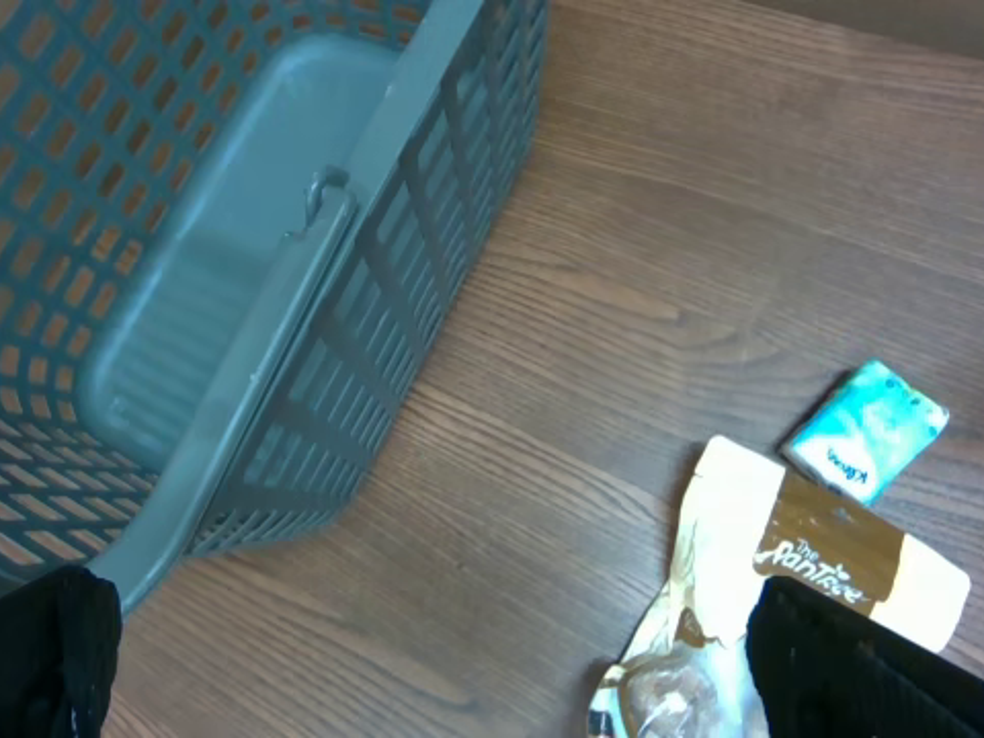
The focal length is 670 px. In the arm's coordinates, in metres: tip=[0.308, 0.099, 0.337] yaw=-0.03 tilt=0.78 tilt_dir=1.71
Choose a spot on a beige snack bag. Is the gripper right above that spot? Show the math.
Beige snack bag: pixel (767, 525)
Going straight down, the gripper lands at: (513, 588)
Error right in the picture: about 0.140 m
Error up in the picture: about 0.033 m
Picture right, in the arm's axes = (cos(yaw), sin(yaw)) = (cos(-0.03), sin(-0.03)) = (1.000, -0.030)
Picture up, in the arm's axes = (-sin(yaw), cos(yaw)) = (0.030, 1.000)
Move = error right * picture right + error up * picture up = 0.140 * (1.000, -0.030) + 0.033 * (0.030, 1.000) = (0.141, 0.029) m
Goal = tip + move = (0.308, 0.099) + (0.141, 0.029) = (0.449, 0.128) m
Length of the move = sqrt(0.141^2 + 0.029^2) = 0.144 m
Lined up (within 0.02 m)? 0.144 >= 0.02, so no
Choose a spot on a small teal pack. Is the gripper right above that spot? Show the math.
Small teal pack: pixel (878, 421)
Going straight down, the gripper lands at: (513, 588)
Error right in the picture: about 0.211 m
Error up in the picture: about 0.091 m
Picture right, in the arm's axes = (cos(yaw), sin(yaw)) = (cos(-0.03), sin(-0.03)) = (1.000, -0.030)
Picture up, in the arm's axes = (-sin(yaw), cos(yaw)) = (0.030, 1.000)
Move = error right * picture right + error up * picture up = 0.211 * (1.000, -0.030) + 0.091 * (0.030, 1.000) = (0.214, 0.085) m
Goal = tip + move = (0.308, 0.099) + (0.214, 0.085) = (0.522, 0.184) m
Length of the move = sqrt(0.214^2 + 0.085^2) = 0.230 m
Lined up (within 0.02 m)? 0.230 >= 0.02, so no
